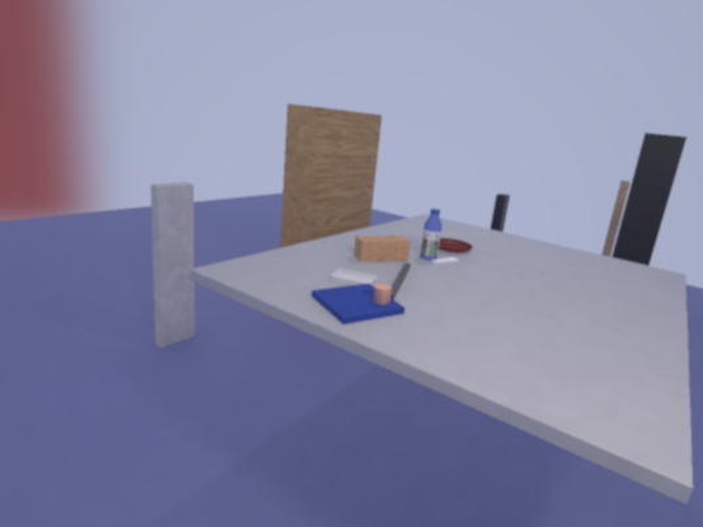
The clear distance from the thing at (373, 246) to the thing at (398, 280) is 59 mm.
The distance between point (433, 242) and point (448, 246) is 206 mm.
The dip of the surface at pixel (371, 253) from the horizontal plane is 90 degrees.
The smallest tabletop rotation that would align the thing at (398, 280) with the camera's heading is 14 degrees.
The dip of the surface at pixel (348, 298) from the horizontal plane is 0 degrees.
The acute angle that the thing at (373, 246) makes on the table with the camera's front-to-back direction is 68 degrees.
